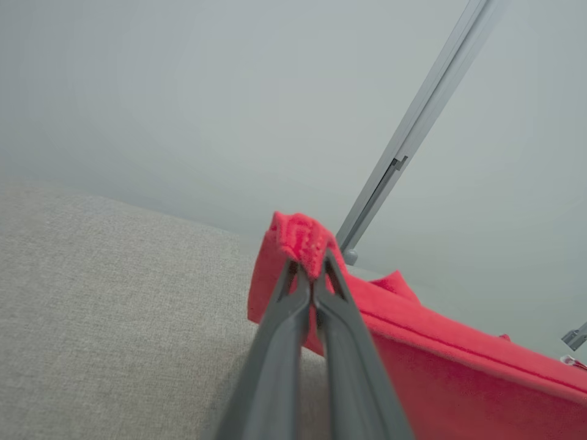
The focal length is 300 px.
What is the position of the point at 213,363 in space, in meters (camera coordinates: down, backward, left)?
(0.101, -0.220, 0.056)

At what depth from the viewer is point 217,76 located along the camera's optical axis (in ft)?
1.756

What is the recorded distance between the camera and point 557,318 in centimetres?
96.8

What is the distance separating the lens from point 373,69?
54.6cm

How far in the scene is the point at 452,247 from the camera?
30.94 inches

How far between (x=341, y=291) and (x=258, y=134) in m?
0.547

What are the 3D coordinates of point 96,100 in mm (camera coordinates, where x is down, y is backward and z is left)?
(-208, -540, 342)

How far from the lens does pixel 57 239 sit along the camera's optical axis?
26.9cm

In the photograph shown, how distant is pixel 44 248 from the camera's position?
25.4cm

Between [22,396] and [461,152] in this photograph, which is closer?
[22,396]

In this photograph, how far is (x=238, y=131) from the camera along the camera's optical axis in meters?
0.587

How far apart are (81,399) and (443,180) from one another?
0.717m

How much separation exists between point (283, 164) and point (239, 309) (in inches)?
15.91

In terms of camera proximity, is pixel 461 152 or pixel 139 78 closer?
pixel 139 78

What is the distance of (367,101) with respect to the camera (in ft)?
1.890

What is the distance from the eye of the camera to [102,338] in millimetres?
207

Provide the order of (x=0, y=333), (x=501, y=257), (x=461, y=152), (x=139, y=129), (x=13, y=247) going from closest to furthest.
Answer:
(x=0, y=333)
(x=13, y=247)
(x=139, y=129)
(x=461, y=152)
(x=501, y=257)

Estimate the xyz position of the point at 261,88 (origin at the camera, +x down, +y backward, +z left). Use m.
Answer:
(-0.238, -0.550, 0.058)

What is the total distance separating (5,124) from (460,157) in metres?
0.893

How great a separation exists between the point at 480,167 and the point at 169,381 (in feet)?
2.397

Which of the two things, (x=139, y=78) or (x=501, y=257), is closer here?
(x=139, y=78)

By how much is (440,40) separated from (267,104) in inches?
13.45

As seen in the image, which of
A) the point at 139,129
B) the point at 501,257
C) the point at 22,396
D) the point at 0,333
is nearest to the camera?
the point at 22,396
